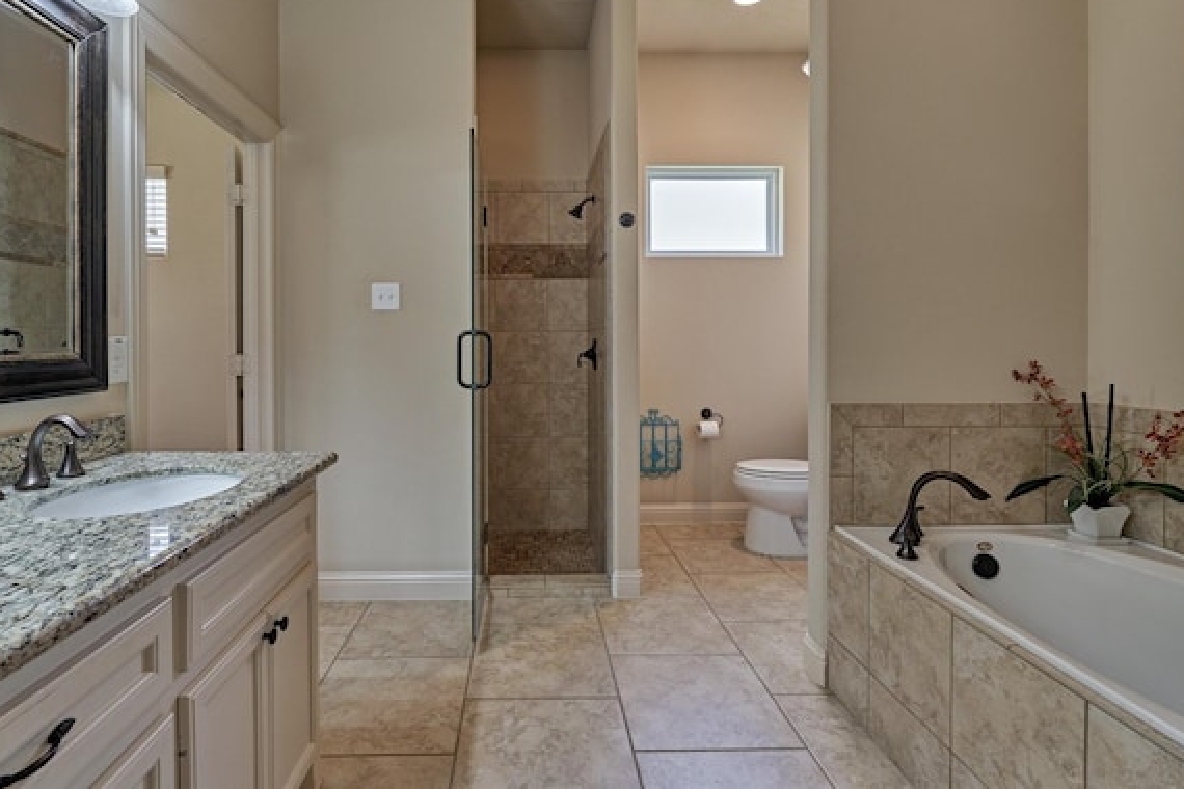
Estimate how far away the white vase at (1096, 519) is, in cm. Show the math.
Edges: (1070, 517), (1129, 517)
Actual size ≈ 17.0 cm
Size in pixels = 1129 − 1070 = 59 px
Focal length ≈ 590 px
Depth = focal length × actual size / size in pixels = 590 × 17.0 / 59 = 170.0 cm
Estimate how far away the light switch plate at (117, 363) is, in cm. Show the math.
Edges: (118, 335), (118, 384)
Actual size ≈ 12.7 cm
Size in pixels = 384 − 335 = 49 px
Depth = focal length × actual size / size in pixels = 590 × 12.7 / 49 = 152.9 cm
